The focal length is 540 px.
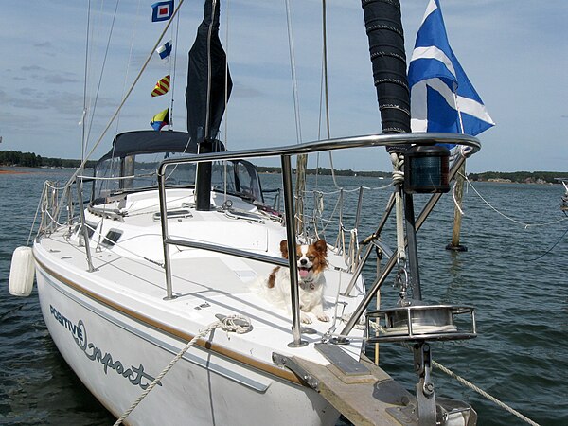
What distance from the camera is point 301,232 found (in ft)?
25.2

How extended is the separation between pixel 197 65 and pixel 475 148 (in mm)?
4384

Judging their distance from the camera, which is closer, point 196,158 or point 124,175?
point 196,158

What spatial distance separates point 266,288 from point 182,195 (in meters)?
3.36

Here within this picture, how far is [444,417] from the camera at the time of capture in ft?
7.64

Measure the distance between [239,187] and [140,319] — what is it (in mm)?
4483

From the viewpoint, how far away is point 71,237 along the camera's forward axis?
6352 millimetres

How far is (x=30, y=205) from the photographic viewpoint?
23.1m

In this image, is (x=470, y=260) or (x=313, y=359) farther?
(x=470, y=260)

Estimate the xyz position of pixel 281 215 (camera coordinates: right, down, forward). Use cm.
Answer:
(-3, 3, 719)

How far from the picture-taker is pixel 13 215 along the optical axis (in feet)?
61.0

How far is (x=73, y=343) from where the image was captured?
4812 millimetres

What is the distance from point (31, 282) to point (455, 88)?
560cm

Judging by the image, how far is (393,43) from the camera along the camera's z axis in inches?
140

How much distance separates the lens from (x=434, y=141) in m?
2.30

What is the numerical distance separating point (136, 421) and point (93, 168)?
5571 millimetres

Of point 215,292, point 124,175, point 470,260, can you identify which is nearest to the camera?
point 215,292

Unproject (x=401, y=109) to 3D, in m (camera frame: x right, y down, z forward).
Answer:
(0.74, -0.65, 3.42)

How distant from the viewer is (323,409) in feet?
9.07

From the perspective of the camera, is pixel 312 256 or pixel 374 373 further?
pixel 312 256

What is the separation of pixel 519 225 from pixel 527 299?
544 inches

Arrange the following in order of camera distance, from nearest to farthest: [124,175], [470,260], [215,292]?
[215,292] → [124,175] → [470,260]

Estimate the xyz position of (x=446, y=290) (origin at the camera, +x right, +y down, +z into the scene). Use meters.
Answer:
(3.04, 1.44, 10.19)
